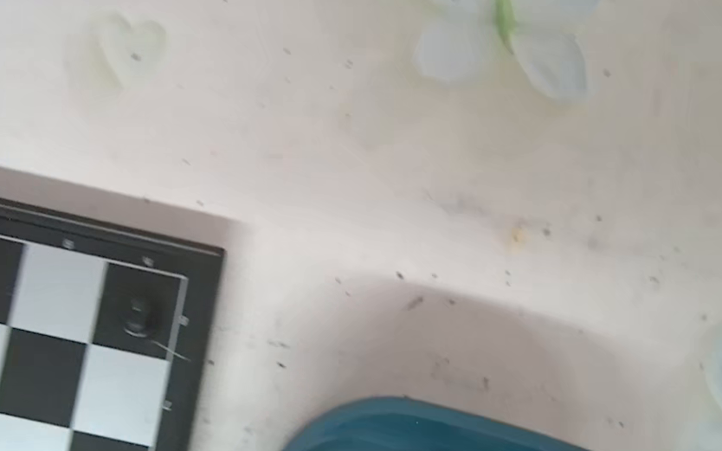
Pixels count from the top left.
In three-dimensional space, how far apart are the surface at 675,41 and the surface at 196,37 in inches? Answer: Approximately 9.6 inches.
what depth is the surface at 324,147 at
Report lengths in inches. Answer: It's 11.9 inches away.
Say the depth of the surface at 312,29. Report lengths in inches. Answer: Somewhere near 12.4 inches.
Depth reading at the surface at 28,397 in inches? Answer: I'd estimate 8.5 inches.
Camera-wise, the surface at 644,208 or the surface at 215,199, which is closer? Answer: The surface at 215,199 is in front.
